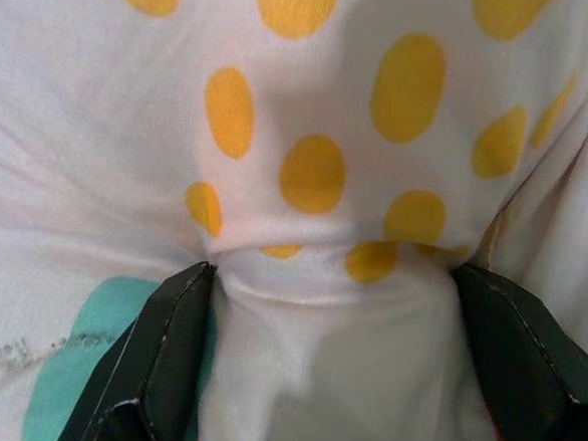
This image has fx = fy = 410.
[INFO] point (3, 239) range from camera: 0.099m
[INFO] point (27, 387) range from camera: 0.091m
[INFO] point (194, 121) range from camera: 0.080m
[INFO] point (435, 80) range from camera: 0.068m
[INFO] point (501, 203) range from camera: 0.085m
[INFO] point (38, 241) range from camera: 0.100m
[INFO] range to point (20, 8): 0.075m
